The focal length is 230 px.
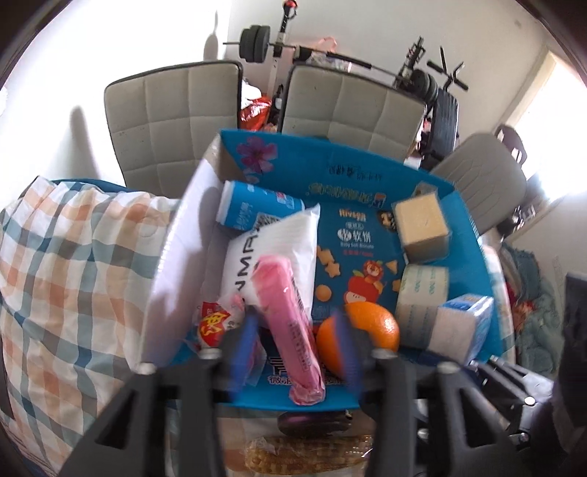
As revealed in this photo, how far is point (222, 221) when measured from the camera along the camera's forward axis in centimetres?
20.9

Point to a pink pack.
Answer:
(290,305)

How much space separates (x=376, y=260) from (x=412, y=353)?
107 mm

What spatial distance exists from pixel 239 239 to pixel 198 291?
0.064 meters

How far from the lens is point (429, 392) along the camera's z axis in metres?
0.060

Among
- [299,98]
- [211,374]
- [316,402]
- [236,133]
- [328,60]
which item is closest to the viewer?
[211,374]

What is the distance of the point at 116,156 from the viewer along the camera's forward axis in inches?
18.34

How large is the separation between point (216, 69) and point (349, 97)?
334 mm

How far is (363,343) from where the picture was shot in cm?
8.5

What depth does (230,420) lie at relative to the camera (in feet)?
0.600

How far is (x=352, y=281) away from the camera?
216 mm

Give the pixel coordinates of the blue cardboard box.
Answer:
(330,161)

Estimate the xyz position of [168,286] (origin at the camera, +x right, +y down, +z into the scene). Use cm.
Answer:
(-9.5, 2.7, 15.0)

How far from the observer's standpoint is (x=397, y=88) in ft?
1.447

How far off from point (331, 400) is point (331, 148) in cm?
24.5

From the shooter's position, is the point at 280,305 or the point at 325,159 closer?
the point at 280,305

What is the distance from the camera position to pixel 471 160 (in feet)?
2.293

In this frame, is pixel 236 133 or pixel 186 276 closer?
pixel 186 276

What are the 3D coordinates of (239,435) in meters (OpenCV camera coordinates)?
(-0.060, 0.198, 0.176)
